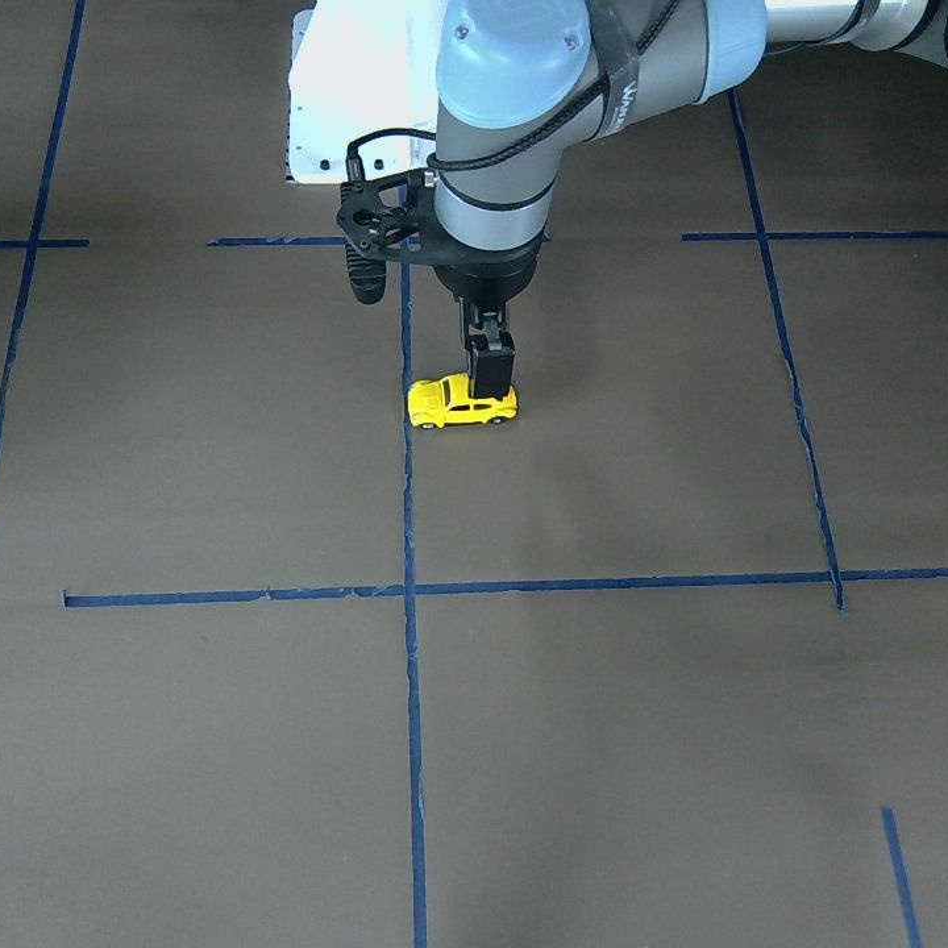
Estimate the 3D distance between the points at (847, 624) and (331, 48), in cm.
81.1
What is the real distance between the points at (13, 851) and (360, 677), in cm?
30.5
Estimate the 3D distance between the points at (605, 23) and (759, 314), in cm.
55.1
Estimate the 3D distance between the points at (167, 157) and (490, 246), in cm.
61.3
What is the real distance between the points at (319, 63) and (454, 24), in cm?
64.4
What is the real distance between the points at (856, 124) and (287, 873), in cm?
103.0
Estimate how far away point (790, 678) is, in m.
0.82
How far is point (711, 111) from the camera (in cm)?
109.2
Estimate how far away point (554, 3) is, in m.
0.46
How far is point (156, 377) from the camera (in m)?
0.92
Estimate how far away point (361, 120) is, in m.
1.04
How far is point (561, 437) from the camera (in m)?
0.91
